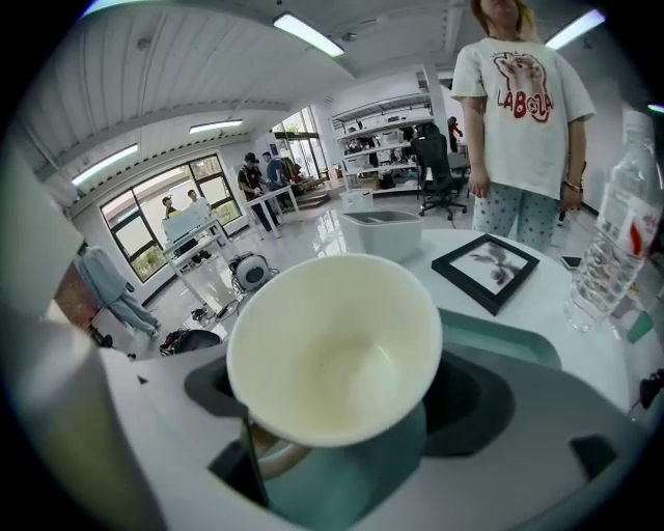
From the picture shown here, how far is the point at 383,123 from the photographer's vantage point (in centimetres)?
217.8

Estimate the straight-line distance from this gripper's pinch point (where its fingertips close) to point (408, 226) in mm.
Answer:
193

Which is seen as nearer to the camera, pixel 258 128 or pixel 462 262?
pixel 462 262

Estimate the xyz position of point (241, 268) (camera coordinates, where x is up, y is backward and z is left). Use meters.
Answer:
(-0.023, -1.236, 0.826)

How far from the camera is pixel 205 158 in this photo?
9.888 ft

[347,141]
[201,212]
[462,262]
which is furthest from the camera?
[347,141]

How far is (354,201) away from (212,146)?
414.7 cm

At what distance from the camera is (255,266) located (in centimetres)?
131.8

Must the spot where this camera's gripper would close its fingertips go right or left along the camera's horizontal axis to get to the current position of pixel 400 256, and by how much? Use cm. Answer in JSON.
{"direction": "right", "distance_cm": 10.8}

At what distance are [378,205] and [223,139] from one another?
461.4 cm

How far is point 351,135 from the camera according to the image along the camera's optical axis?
8.403ft

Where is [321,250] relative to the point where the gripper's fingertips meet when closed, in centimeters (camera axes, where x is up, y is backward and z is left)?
(23.1, -174.4, 17.9)

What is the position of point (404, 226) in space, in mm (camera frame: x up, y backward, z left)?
(56, -214, -98)

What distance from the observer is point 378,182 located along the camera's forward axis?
290.1 centimetres

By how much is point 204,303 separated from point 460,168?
143.54 inches

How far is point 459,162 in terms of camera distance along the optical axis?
169.0 centimetres

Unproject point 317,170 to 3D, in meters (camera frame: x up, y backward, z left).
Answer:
(3.329, -4.998, 0.657)

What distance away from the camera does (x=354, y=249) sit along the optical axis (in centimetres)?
25.0

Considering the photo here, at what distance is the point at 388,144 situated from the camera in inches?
95.81

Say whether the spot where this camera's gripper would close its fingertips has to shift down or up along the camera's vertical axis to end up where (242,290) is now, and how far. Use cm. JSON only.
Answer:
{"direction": "down", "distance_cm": 22.8}

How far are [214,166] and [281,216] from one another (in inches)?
108.50

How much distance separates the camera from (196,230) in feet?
4.555

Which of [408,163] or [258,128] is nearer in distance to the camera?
[408,163]

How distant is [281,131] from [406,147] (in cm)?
409.0

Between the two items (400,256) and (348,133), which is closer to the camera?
(400,256)

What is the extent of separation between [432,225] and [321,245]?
1.357 metres

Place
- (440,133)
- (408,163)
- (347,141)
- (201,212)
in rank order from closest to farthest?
(440,133) → (201,212) → (408,163) → (347,141)
